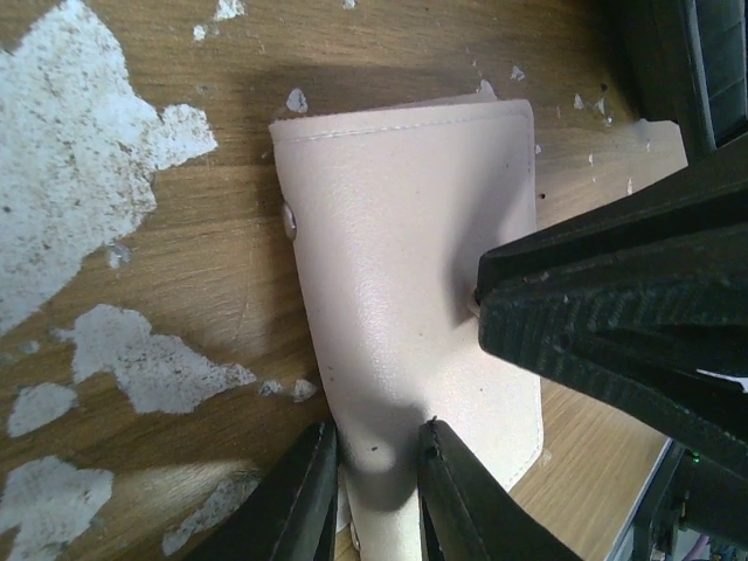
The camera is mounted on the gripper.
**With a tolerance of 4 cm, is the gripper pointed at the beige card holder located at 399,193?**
no

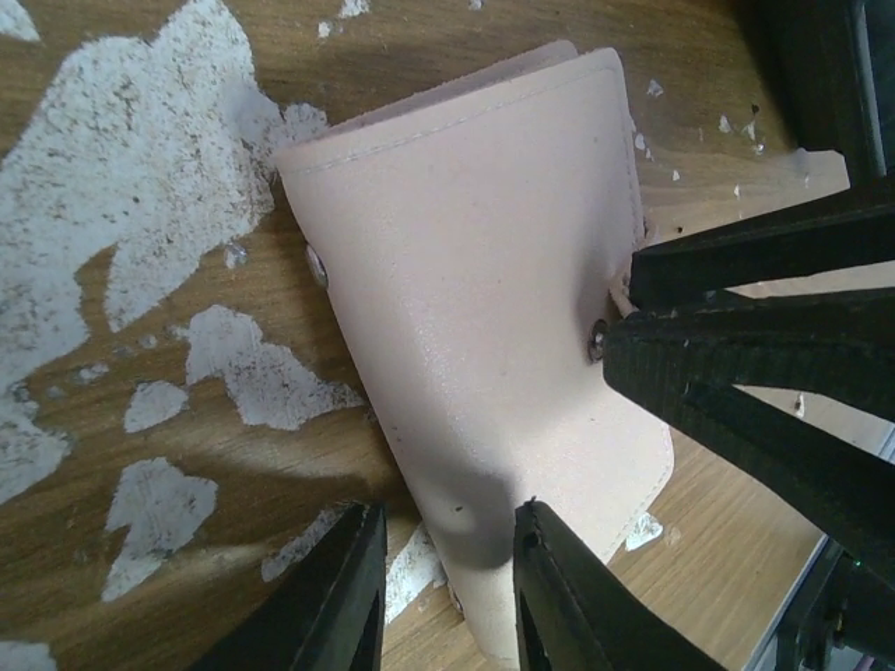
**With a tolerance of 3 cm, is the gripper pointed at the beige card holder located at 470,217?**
no

